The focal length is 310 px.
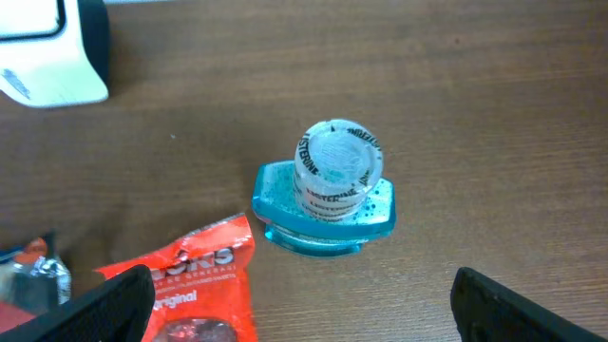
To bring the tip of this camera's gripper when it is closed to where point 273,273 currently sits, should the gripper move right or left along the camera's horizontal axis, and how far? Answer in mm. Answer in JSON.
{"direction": "left", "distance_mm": 24}

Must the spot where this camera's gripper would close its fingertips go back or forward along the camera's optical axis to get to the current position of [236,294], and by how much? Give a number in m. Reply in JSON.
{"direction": "forward", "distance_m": 0.129}

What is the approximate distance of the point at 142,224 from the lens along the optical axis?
10.73 inches

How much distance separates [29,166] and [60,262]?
0.115 metres

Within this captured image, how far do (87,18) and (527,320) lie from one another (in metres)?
0.373

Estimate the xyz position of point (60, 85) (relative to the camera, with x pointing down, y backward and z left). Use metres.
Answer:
(-0.079, -0.287, 0.227)

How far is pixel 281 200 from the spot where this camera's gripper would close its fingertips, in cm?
5.5

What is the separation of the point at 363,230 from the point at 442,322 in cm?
16.8

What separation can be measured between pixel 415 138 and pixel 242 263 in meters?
0.203

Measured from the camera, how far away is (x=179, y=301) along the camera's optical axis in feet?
0.704

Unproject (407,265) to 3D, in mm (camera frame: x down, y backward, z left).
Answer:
(82, -265, -91)

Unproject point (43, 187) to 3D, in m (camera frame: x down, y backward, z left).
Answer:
(0.016, -0.283, 0.239)

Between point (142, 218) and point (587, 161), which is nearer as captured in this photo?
point (142, 218)

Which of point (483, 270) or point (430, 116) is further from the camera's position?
point (430, 116)

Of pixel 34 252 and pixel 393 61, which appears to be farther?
pixel 393 61

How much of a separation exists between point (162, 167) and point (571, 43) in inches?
18.56

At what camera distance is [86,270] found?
25.8 centimetres

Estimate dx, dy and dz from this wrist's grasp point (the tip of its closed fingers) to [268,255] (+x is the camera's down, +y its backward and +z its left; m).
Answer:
(0.038, -0.171, 0.028)

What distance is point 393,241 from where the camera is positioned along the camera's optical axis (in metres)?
0.271

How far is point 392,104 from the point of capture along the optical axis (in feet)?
1.050

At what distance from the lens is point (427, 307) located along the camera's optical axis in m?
0.253

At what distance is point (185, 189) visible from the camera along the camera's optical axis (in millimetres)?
284

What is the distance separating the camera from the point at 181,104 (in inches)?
12.43

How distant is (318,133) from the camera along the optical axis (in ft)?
0.372

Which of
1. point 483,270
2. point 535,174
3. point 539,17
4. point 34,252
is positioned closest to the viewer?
point 34,252

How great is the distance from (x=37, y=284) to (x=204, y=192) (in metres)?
0.136

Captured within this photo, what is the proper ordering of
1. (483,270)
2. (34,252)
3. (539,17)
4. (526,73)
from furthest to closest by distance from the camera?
(539,17), (526,73), (483,270), (34,252)
